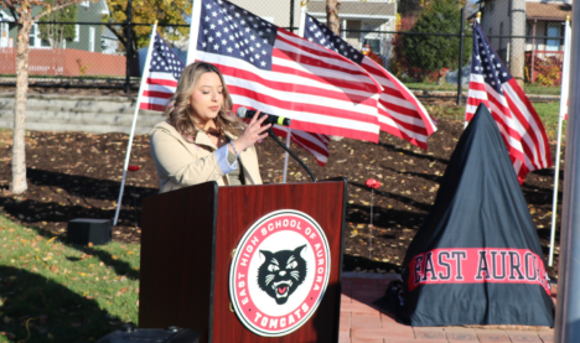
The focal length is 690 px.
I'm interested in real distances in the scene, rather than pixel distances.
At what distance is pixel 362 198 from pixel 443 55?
45.9 feet

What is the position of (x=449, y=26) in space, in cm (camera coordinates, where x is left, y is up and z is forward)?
(-770, 701, 3272)

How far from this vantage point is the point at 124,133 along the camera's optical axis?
12556mm

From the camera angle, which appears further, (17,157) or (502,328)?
(17,157)

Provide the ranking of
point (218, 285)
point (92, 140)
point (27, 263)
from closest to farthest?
point (218, 285), point (27, 263), point (92, 140)

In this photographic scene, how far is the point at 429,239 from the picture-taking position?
5504 mm

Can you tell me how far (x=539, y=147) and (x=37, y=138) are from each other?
904 centimetres

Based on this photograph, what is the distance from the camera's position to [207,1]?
581cm

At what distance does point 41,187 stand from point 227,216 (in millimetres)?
8376

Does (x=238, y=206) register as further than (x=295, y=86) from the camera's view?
No

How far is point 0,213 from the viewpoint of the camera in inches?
362

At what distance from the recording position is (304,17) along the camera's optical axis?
6530 millimetres

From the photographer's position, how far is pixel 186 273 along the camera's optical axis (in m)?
2.89

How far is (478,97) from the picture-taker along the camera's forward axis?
6.67 m

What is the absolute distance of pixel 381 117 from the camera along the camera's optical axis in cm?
647

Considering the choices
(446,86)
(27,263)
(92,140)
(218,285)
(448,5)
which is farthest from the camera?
(448,5)

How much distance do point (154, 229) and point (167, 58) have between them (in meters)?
5.55

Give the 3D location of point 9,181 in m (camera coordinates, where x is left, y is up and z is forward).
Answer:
(4.24, -0.14, 10.83)

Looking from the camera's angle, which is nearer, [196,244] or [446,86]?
[196,244]

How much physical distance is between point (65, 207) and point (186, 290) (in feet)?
23.1

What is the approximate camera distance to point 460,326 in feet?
17.6

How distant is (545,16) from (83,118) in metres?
24.8

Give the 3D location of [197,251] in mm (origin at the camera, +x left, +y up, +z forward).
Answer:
(363, -317, 2790)
